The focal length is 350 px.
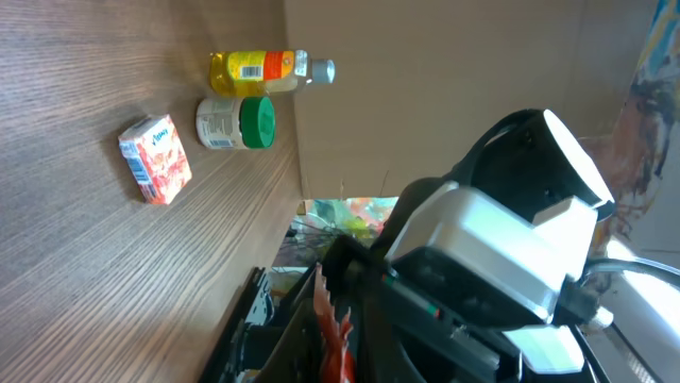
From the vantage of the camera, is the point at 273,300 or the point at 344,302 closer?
the point at 344,302

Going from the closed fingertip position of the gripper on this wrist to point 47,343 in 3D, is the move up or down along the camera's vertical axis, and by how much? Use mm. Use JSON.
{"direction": "down", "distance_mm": 72}

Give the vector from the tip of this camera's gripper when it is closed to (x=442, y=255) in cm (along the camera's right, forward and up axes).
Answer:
(3.2, 1.0, 1.4)

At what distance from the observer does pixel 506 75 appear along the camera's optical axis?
77.6 centimetres

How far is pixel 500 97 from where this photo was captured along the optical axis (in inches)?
31.56

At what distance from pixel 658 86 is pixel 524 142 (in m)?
2.73

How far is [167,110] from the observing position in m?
0.37

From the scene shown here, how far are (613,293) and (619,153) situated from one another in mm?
1142

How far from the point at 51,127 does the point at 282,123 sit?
553 millimetres

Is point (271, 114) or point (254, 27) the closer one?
point (271, 114)

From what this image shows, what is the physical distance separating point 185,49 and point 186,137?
0.10 metres

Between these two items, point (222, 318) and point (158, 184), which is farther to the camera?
point (222, 318)

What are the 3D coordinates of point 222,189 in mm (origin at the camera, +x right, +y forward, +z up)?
(-170, 496, 4)

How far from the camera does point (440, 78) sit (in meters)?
0.79

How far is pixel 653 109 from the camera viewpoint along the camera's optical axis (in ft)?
7.04

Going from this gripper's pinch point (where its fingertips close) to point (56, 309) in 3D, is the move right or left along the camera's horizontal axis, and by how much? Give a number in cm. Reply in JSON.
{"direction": "left", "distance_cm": 20.3}

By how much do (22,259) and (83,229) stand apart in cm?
4.7

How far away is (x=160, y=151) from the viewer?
321 mm

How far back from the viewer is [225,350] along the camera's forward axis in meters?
0.47

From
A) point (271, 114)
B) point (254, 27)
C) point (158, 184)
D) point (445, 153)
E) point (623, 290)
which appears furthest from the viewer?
point (623, 290)

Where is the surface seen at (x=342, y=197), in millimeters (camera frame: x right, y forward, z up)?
(5, 980, -13)

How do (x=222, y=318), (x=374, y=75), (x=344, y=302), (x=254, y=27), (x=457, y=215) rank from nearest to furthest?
(x=457, y=215) < (x=344, y=302) < (x=222, y=318) < (x=254, y=27) < (x=374, y=75)

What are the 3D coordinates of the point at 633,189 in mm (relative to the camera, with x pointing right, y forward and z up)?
(2050, 2386, 19)

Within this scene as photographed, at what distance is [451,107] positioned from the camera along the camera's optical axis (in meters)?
0.82

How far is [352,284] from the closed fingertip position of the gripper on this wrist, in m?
0.04

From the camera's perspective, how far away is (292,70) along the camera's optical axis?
1.464 feet

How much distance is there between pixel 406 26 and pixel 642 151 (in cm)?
240.6
